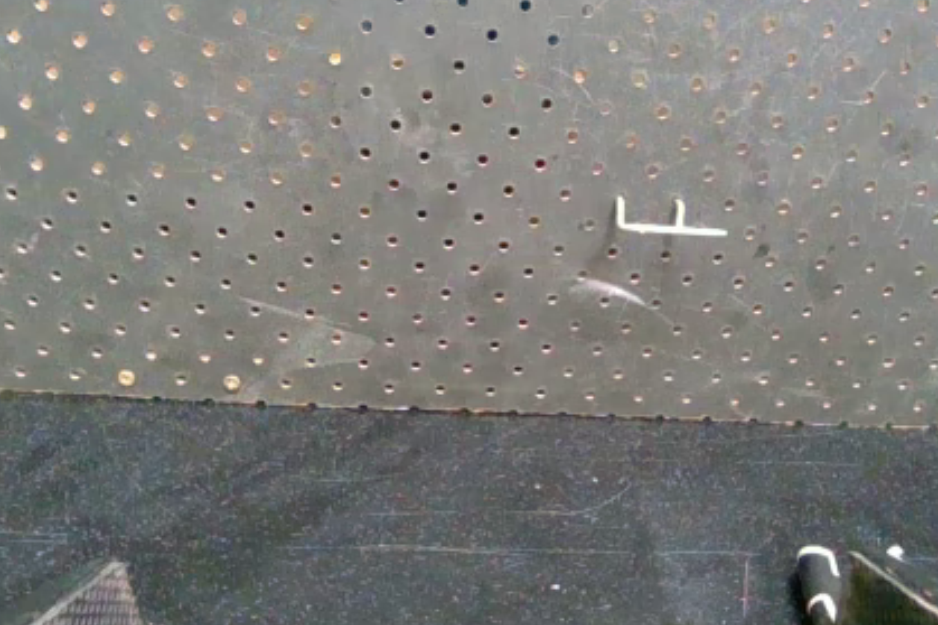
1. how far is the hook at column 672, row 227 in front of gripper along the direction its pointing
Approximately 10.2 inches.
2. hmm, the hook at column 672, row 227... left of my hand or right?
Right.
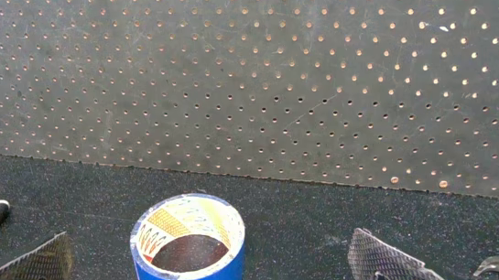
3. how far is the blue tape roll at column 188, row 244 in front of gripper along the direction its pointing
Approximately 5.2 inches.
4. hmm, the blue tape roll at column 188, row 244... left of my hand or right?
Left.
